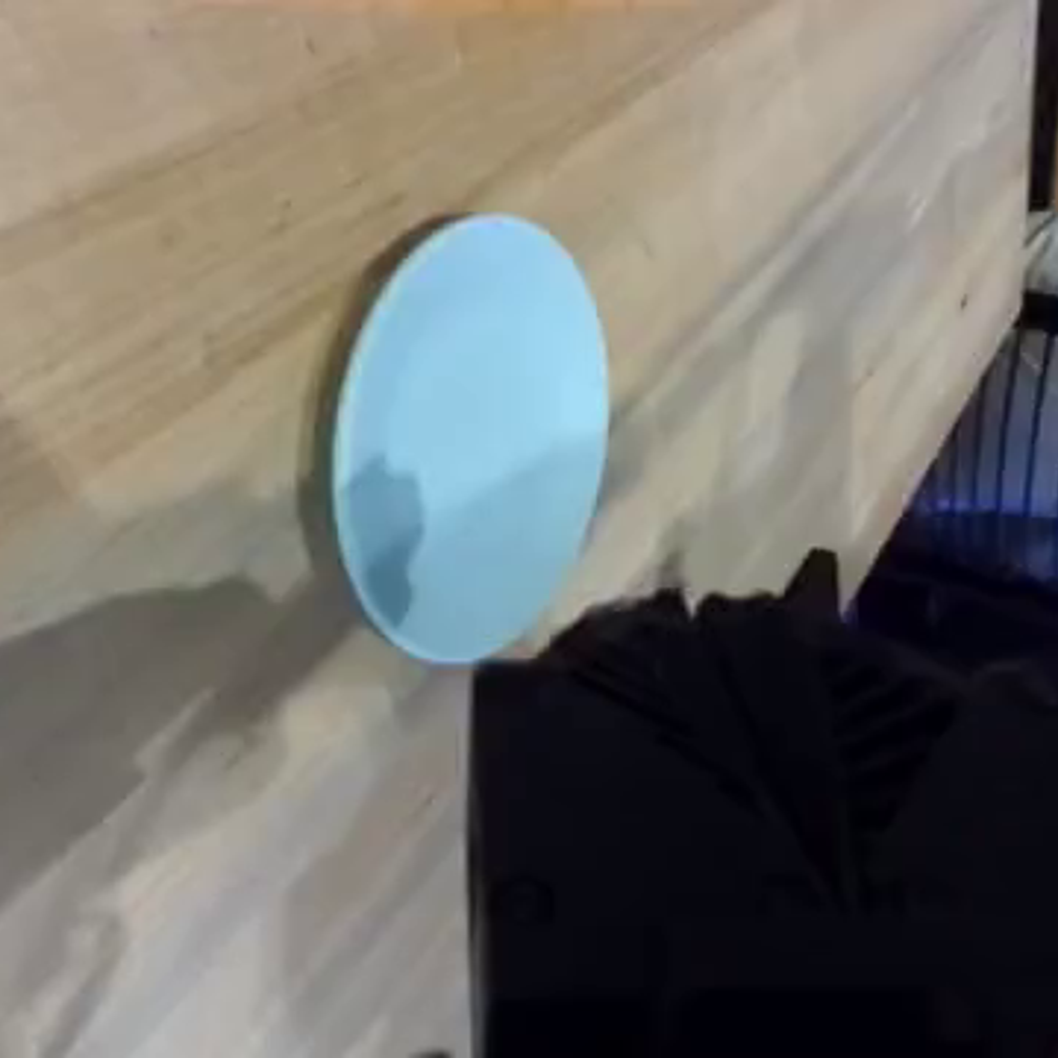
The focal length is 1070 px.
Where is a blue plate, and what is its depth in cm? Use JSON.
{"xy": [471, 401], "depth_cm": 27.1}
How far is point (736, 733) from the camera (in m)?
0.154
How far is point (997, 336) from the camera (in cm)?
73.1
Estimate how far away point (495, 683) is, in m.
0.163
